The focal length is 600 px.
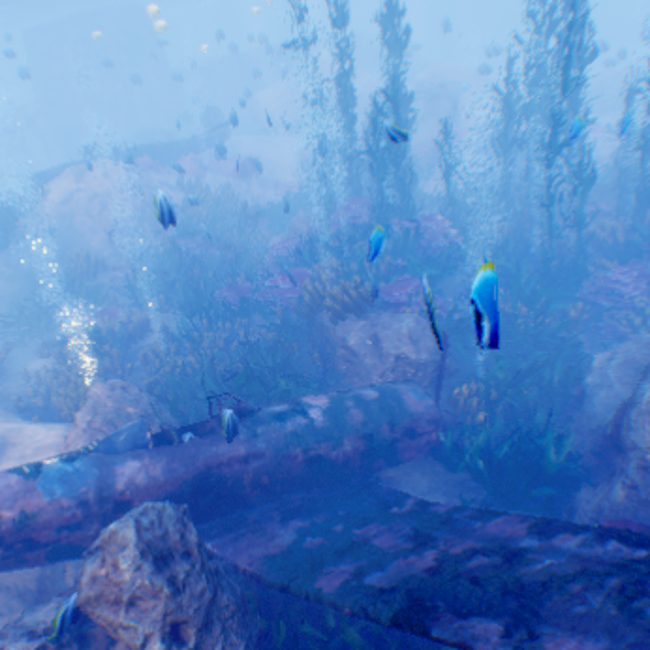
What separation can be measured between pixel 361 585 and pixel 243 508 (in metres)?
3.12

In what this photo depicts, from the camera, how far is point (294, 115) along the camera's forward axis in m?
38.6

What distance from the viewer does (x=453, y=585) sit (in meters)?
5.40

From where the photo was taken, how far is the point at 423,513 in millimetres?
7387

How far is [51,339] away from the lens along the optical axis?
651 inches

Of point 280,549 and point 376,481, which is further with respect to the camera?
point 376,481

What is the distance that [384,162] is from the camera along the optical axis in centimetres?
1596

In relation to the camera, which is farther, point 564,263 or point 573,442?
point 564,263

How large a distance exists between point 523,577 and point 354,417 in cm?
434

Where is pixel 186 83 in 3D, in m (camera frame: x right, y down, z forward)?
(-10.47, -17.63, 45.19)

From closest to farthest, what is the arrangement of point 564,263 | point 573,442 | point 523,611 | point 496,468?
point 523,611, point 496,468, point 573,442, point 564,263

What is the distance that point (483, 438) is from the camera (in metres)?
9.99

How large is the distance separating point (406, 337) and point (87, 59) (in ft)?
141

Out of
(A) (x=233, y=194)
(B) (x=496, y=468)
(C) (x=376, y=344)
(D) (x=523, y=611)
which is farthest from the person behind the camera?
(A) (x=233, y=194)

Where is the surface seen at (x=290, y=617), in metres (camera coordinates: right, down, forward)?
(-0.43, 3.50, 6.89)

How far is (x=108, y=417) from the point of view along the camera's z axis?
9.74 meters

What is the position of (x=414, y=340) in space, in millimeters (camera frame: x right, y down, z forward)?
(1655, 372, 12000)

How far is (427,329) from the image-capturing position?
12.3 metres

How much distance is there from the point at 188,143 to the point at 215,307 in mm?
17216

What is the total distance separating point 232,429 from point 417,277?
770 centimetres

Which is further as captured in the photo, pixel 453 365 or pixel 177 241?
pixel 177 241

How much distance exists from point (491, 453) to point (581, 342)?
5880mm

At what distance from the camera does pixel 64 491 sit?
7242mm
